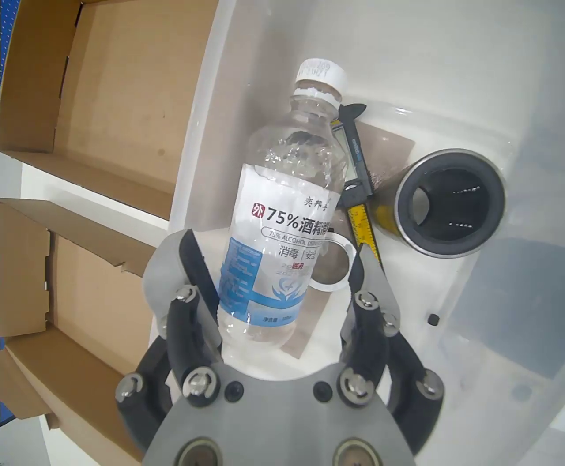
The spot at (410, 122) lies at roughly 15 cm from the camera.
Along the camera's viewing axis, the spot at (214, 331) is 9 cm out.
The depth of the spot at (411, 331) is 17 cm.
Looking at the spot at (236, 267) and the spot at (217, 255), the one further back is the spot at (217, 255).
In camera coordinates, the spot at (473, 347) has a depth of 16 cm.
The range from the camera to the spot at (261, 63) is 12 cm.
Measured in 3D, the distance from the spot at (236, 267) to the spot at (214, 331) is 4 cm.
